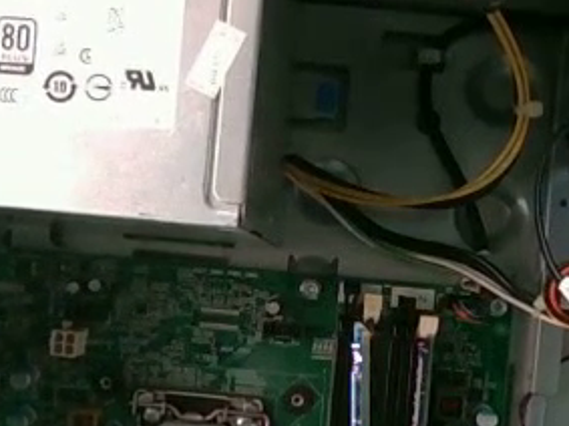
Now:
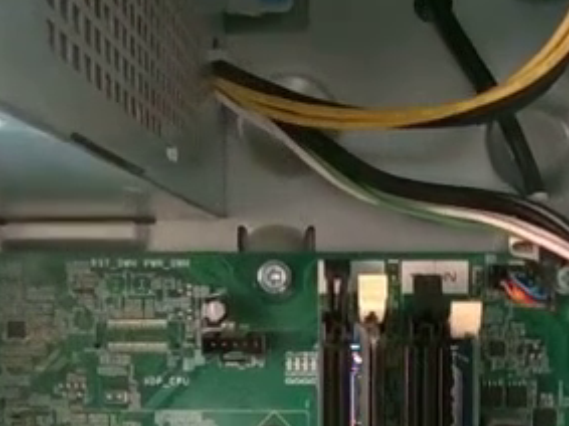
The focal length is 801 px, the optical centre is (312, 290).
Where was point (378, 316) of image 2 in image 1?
[375, 320]
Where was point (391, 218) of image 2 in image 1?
[388, 258]
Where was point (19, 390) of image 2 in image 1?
[139, 348]
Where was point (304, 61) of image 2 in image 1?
[342, 152]
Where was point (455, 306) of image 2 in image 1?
[422, 317]
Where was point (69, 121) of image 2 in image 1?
[252, 224]
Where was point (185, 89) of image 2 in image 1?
[276, 179]
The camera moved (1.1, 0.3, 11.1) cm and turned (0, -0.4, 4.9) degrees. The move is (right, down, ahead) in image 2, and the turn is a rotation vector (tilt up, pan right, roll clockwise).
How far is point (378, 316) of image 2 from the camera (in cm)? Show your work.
Same point in image 1: (375, 320)
Lens distortion: small
Corrected for the turn = (375, 320) rotated by (0, 0.4, -4.9) degrees = (383, 314)
Disparity in x = 383 - 378 = 5 px, too small to triangulate
Depth by eye ≈ 18.3 cm
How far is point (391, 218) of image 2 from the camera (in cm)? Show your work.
Same point in image 1: (388, 258)
Lens distortion: small
Corrected for the turn = (388, 258) rotated by (0, 0.4, -4.9) degrees = (391, 251)
Disparity in y = 251 - 218 = 33 px
Pixels from centre = 251 - 290 = -39 px
Depth = (focal length · move down - pixels from centre · move ahead) / disparity = (801 · 0.3 - (-39) · 11.1) / 33 = (240.3 - (-432.9)) / 33 = 673.2 / 33 = 20.4 cm
